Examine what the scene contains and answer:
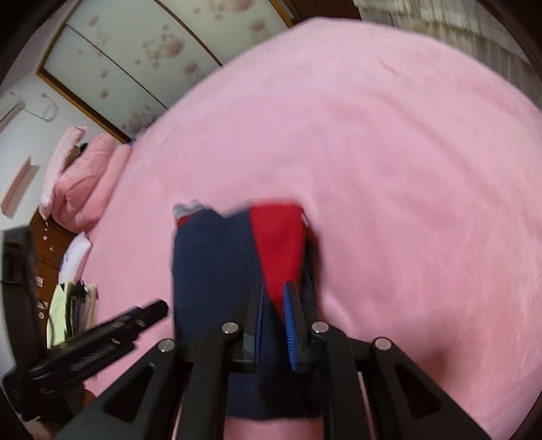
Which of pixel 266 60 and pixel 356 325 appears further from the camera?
pixel 266 60

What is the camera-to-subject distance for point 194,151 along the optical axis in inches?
16.49

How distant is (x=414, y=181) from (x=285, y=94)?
0.293 metres

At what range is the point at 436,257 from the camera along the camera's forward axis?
0.381 ft

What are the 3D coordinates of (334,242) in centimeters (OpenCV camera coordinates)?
(5.3, 0.9, 16.8)

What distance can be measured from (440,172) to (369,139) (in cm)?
8.6

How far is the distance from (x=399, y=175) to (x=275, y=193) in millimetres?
133

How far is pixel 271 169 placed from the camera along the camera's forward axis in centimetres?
24.8

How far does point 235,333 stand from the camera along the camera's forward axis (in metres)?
0.072

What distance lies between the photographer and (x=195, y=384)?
0.045 metres

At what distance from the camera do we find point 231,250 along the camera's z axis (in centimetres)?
15.7

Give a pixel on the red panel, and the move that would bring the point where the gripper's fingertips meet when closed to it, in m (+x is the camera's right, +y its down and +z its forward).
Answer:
[280,243], offset (0.005, -0.029, 0.012)

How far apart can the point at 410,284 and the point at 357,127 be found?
18.0cm

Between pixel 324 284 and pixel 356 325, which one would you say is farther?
pixel 324 284

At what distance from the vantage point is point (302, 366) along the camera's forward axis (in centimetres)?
6.1

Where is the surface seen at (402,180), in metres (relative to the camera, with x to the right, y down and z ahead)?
(0.116, -0.046, 0.153)

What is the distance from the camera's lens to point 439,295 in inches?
4.14

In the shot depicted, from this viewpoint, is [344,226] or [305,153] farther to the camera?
[305,153]
